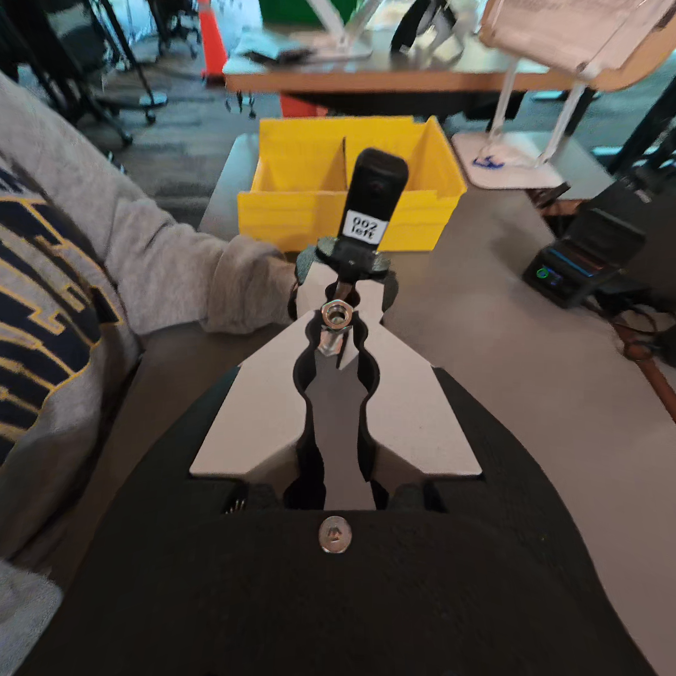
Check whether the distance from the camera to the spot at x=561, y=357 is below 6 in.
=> Nope
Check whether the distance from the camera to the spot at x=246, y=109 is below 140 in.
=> Yep
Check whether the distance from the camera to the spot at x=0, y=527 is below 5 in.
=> Nope
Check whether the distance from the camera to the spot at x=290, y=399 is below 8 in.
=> Yep
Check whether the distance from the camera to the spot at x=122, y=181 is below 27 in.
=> Yep
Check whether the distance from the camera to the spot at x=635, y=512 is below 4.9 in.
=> Nope
